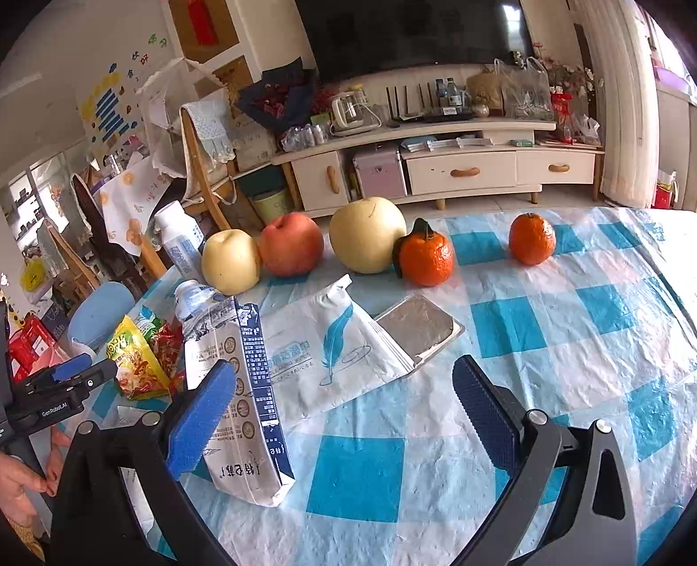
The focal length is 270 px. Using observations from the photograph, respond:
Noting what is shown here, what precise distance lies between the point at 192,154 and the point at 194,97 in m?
0.689

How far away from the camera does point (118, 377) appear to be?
0.651ft

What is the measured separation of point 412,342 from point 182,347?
0.738 ft

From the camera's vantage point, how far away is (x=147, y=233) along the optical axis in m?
1.157

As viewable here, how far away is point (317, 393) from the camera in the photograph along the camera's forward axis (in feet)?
0.563

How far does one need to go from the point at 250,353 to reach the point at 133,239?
4.620 feet

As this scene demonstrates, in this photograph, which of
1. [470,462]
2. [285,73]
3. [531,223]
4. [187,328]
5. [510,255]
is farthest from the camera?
[285,73]

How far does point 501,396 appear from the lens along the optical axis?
0.074 m

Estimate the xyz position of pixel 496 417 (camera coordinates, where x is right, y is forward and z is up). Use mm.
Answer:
(47, 68, -42)

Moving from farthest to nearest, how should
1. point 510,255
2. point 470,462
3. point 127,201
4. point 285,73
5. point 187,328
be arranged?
point 285,73 > point 127,201 > point 510,255 > point 187,328 > point 470,462

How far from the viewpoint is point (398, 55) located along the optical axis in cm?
102.3

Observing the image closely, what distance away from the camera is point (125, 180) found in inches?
37.13

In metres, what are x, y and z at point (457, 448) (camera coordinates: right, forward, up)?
(0.066, 0.132, -0.100)

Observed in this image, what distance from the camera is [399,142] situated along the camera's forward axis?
1212mm

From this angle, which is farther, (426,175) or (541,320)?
(426,175)

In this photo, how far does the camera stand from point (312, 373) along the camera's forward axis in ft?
0.588

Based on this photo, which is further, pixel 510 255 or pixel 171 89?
pixel 171 89

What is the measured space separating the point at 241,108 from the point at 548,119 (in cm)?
156.5

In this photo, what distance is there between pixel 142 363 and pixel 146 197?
51.19 inches

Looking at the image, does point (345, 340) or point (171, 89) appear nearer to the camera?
point (345, 340)

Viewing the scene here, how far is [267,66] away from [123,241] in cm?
125.3

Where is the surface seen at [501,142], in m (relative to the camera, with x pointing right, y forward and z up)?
(0.748, 1.034, 0.680)

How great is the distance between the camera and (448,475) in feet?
0.395
